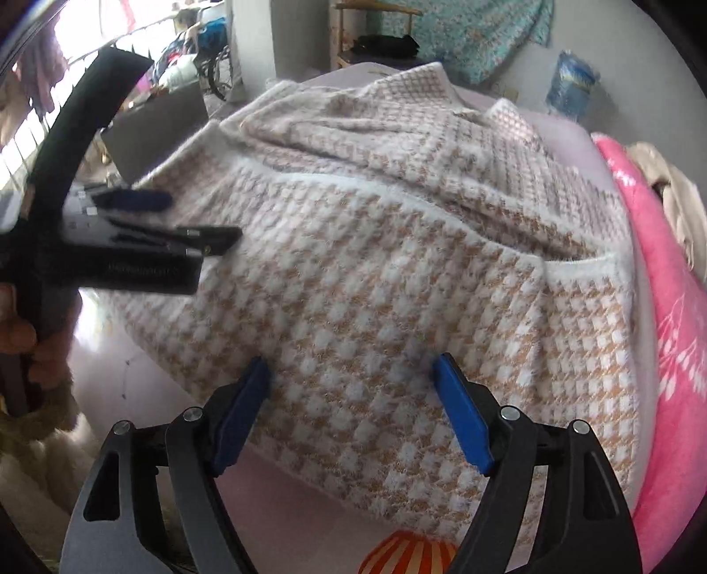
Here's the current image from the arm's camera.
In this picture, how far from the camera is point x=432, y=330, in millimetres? About 119mm.
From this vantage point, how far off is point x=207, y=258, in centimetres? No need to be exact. About 14cm.
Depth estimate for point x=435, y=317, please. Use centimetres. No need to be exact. About 12cm.
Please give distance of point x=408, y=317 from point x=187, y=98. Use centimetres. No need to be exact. About 145cm.
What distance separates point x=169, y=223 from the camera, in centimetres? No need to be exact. About 18cm.
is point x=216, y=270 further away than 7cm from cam Yes.
